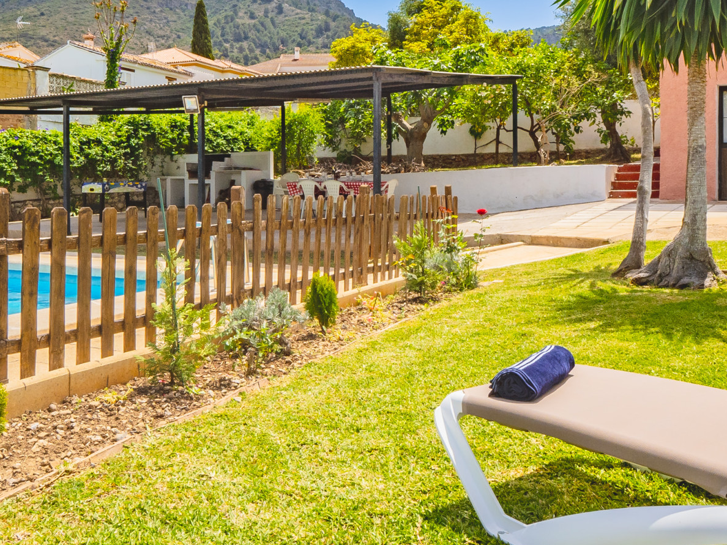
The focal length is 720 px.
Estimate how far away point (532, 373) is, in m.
2.63
